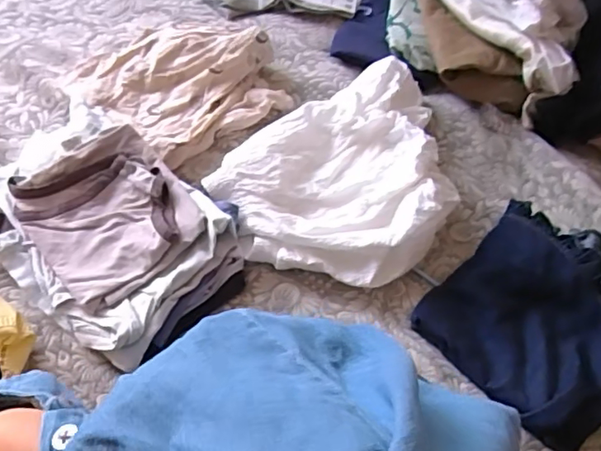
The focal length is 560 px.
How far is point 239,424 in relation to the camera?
19.9 centimetres

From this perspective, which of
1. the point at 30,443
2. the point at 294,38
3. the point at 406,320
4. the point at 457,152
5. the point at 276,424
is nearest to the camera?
the point at 276,424

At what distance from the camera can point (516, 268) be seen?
1.950 feet

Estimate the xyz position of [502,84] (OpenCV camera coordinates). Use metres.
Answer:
(0.254, -0.177, 0.709)

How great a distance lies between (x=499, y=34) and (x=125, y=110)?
1.535 feet

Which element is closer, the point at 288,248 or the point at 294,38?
the point at 288,248

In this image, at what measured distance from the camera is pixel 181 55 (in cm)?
72.8

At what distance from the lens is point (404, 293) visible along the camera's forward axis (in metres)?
0.60

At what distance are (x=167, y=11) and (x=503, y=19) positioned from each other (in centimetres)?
48.3

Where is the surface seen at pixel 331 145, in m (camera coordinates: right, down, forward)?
(0.037, -0.096, 0.677)

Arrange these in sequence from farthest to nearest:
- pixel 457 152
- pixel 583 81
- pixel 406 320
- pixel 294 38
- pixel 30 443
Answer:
pixel 294 38 > pixel 457 152 > pixel 583 81 > pixel 406 320 > pixel 30 443

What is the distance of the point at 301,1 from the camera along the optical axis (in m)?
0.85

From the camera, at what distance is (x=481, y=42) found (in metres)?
0.72

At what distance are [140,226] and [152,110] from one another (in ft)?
0.61

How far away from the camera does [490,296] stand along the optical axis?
1.925ft

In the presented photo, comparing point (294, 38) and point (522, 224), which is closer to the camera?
point (522, 224)

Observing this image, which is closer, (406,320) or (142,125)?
(406,320)

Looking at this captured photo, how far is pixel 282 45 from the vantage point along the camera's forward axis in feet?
2.68

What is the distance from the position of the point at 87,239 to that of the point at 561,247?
1.634 feet

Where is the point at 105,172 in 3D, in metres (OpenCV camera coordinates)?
(-0.212, -0.058, 0.611)

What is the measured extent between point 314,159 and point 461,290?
22.2cm

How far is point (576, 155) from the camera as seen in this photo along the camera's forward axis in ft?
2.35

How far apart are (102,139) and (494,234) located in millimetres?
450
